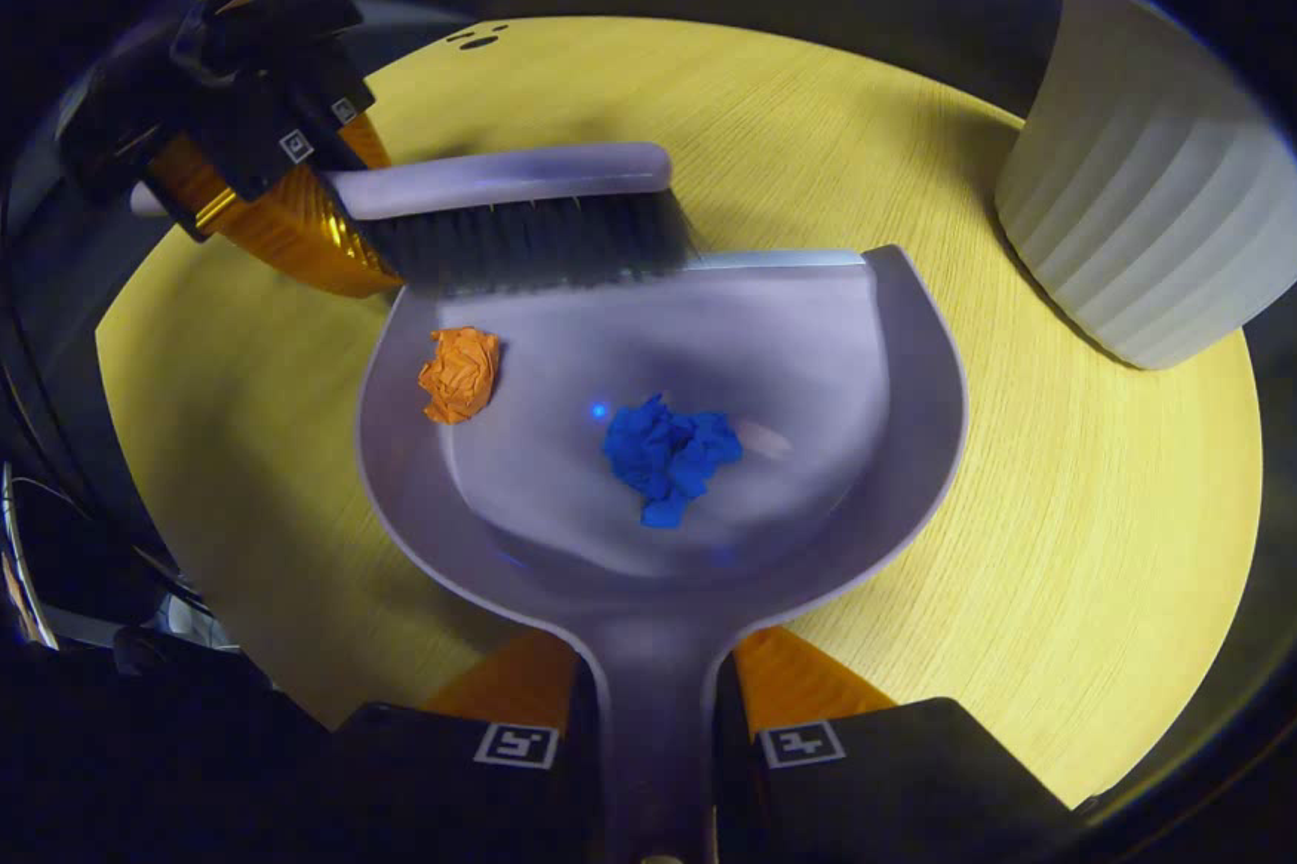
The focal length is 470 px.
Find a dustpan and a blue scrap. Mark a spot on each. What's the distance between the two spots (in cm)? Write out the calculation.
Dustpan: at (787, 340), depth ≈ 17.3 cm
Blue scrap: at (669, 446), depth ≈ 16.1 cm
Offset across the image ≈ 6.3 cm
Depth offset = 17.3 - 16.1 = 1.2 cm
Total distance = √(offset across the image² + depth offset²) = √(6.3² + 1.2²) = 6.4 cm
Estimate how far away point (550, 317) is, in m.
0.18
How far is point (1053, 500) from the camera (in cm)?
15.3
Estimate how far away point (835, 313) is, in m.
0.17
